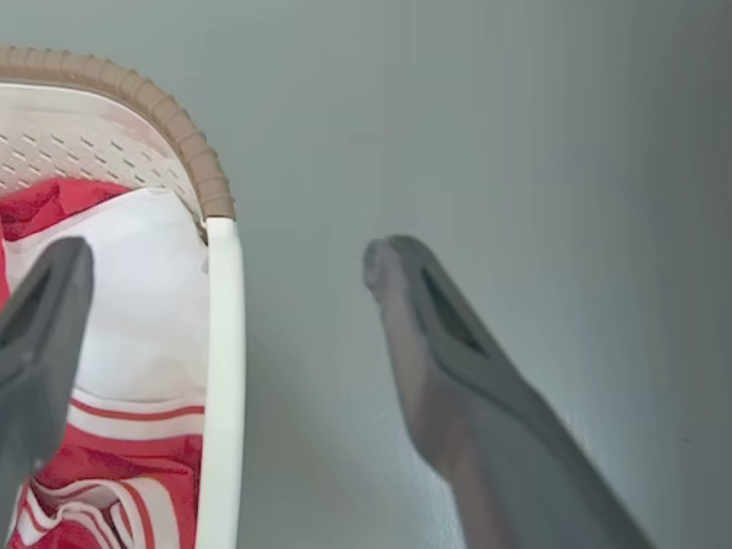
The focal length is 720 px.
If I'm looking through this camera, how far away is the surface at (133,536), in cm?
27 cm.

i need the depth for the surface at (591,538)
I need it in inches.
3 in.

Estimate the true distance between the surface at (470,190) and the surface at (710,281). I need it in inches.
4 in.

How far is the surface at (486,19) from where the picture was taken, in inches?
15 in.

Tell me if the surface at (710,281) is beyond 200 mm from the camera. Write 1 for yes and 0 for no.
1

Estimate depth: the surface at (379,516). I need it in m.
0.34 m.

